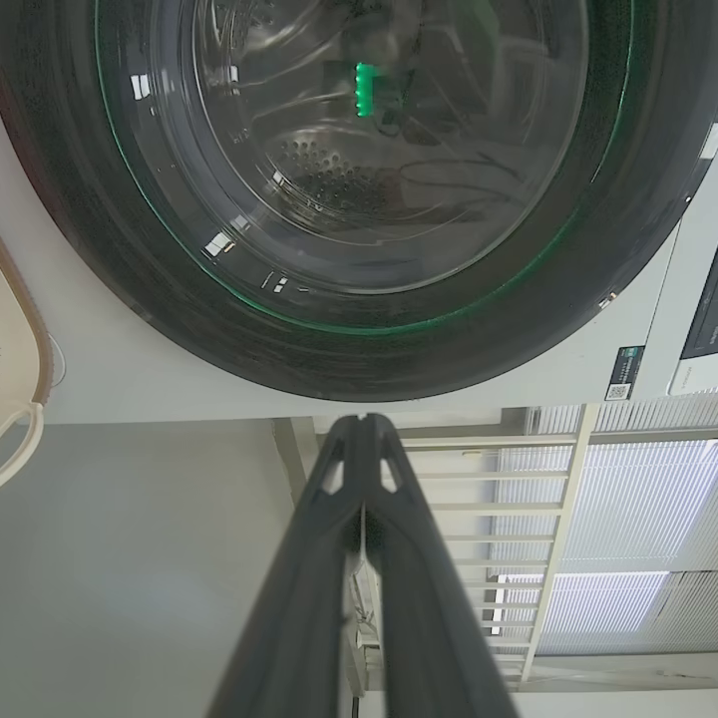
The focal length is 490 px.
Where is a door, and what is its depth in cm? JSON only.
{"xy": [122, 239], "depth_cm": 37.9}
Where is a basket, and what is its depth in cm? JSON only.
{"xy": [13, 318], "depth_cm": 45.7}
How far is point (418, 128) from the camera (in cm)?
38.7
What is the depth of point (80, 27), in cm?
30.6
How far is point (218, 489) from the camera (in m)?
1.223
